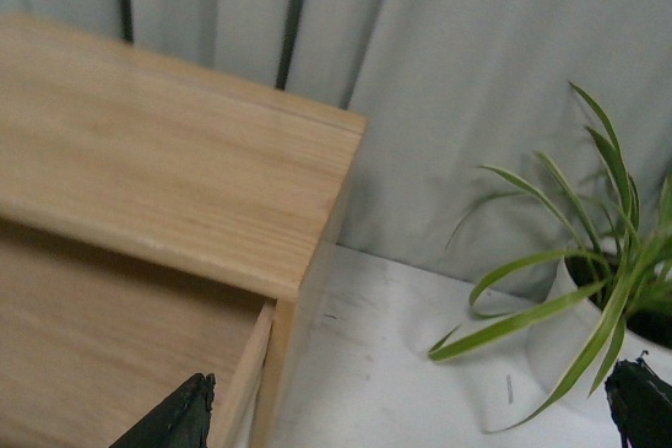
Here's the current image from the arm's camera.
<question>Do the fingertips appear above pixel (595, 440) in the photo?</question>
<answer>Yes</answer>
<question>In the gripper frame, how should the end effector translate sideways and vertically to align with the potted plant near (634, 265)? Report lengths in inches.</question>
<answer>Right: 9.6 in / down: 5.7 in</answer>
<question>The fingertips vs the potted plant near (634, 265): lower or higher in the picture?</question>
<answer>Lower</answer>
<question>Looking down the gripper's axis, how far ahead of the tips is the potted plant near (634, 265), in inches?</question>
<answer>11.9 in</answer>
